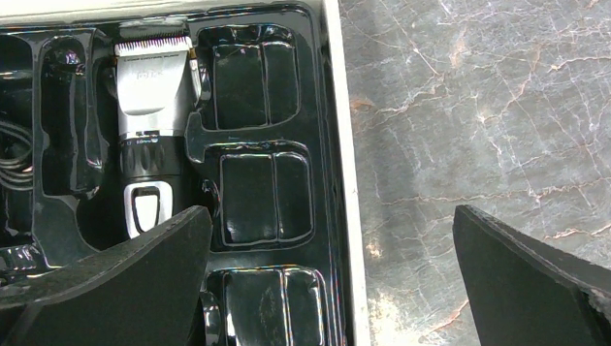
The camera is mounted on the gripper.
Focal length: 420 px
(1) What's the length of the vector from the surface at <62, 133> to the surface at <131, 175>? Write numbers in words.
Solution: Four centimetres
(2) What is the distance between the camera and the silver-and-black clipper near <151, 116>? Write numbers in words.
Solution: Twenty-two centimetres
(3) Along the viewing direction, how far away is the surface at <131, 175>? Write numbers in words.
Solution: Twenty-one centimetres
(4) I'd like the distance from the camera to the surface at <312, 57>. Write numbers in words.
Solution: Twenty-one centimetres
(5) Check: the surface at <354, 337> nearer than 10 centimetres to camera? Reply YES or NO.
Solution: NO
(6) farther from camera: the surface at <466, 246> or the surface at <502, 84>?
Solution: The surface at <502, 84>
(7) How far is the surface at <538, 125> from me, looking through this camera? Write numbers in words.
Solution: Twenty-five centimetres
